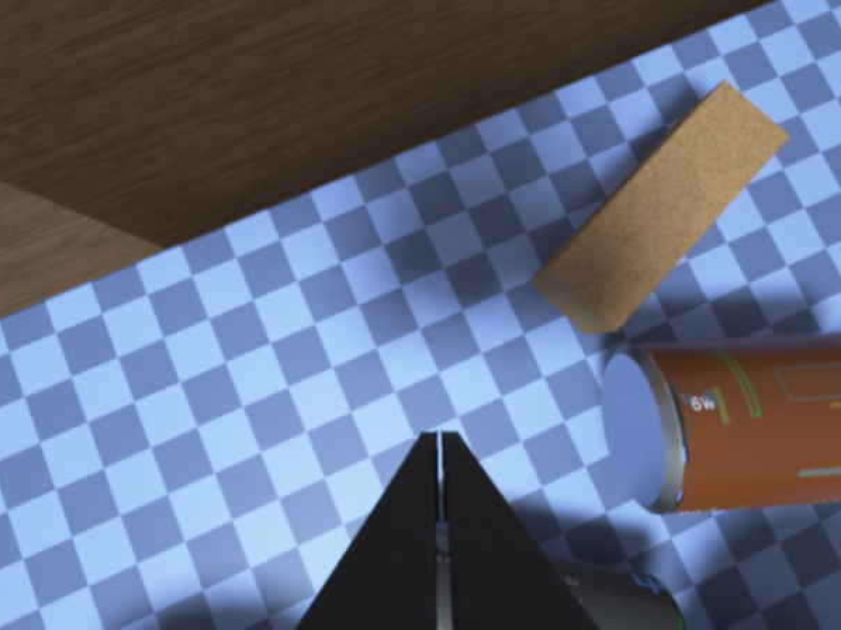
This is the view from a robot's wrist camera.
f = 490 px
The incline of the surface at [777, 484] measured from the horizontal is 34°.
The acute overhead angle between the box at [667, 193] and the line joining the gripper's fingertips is 45°.
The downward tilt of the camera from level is 85°.
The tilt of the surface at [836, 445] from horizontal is 10°.
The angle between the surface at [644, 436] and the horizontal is 90°.
